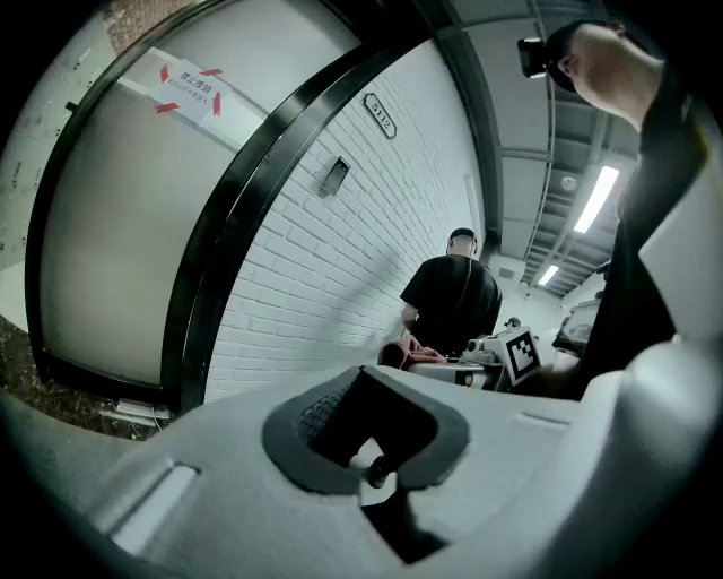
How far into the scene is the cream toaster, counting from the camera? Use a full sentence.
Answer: This image doesn't seem to have a cream toaster in it.
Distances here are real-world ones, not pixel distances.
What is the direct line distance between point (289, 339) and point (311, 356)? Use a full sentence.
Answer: As the crow flies, point (289, 339) to point (311, 356) is 18.3cm.
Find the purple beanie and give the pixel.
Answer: I can't find the purple beanie in this picture.
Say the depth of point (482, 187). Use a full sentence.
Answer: Point (482, 187) is at a depth of 233.7cm.
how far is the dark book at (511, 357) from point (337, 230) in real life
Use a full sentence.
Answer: I can't answer that: there isn't a dark book in the photo.
